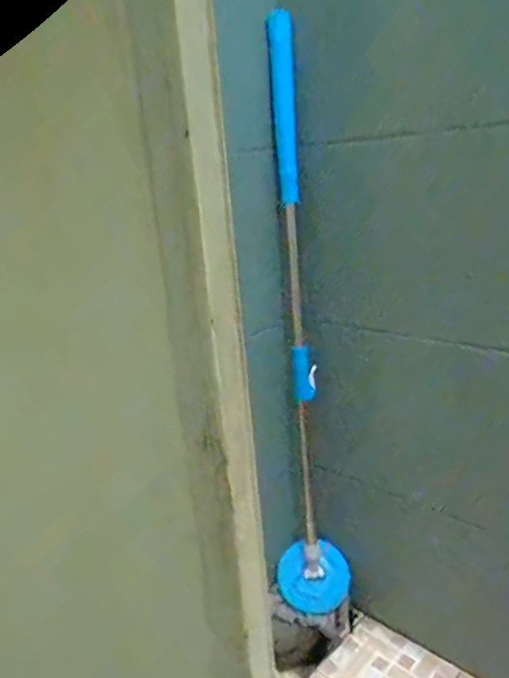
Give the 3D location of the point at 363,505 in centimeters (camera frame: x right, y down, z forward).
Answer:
(20.9, 31.9, 107.6)

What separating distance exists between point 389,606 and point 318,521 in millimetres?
214

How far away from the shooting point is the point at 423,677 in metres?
1.015

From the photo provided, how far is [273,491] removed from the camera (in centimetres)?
109.7

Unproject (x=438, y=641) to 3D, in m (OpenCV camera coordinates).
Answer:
(0.353, 0.579, 1.074)

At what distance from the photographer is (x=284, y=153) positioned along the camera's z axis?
0.958 meters

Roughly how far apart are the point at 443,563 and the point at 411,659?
0.194m

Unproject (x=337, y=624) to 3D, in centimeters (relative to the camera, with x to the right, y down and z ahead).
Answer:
(16.2, 55.7, 109.6)

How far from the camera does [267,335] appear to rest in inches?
40.67

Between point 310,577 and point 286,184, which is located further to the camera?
point 310,577

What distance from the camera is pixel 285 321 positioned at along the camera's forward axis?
1.008m

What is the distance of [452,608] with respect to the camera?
104.6 cm

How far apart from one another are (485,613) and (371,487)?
304mm

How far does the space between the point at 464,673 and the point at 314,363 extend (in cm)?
61.5

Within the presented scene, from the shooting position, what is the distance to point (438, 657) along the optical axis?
1043mm

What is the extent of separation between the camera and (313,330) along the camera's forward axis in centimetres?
100.0

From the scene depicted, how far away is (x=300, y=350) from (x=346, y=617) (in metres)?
0.551

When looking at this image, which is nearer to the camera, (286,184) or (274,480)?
(286,184)

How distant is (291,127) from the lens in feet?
3.123

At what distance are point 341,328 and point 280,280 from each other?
13.8cm
